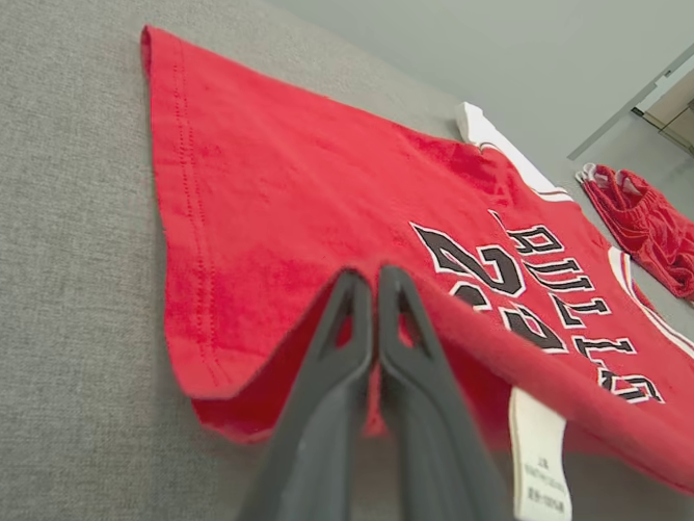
the depth at the point at (446, 418)?
3 inches
Which is the more distant of the point at (495, 170) and the point at (119, 15)?
the point at (495, 170)
distance the point at (671, 115) and the point at (495, 170)
151 inches
What depth does the camera see the point at (671, 115) at?
135 inches
The point at (7, 17) is how far from the camera?
9 inches
What is the true 3D distance from the point at (119, 15) to the point at (127, 313)?
7 inches
Depth-wise, the point at (169, 207) or the point at (127, 313): which comes first?
the point at (127, 313)
Please give distance of the point at (446, 418) from the point at (7, 17).
10 inches
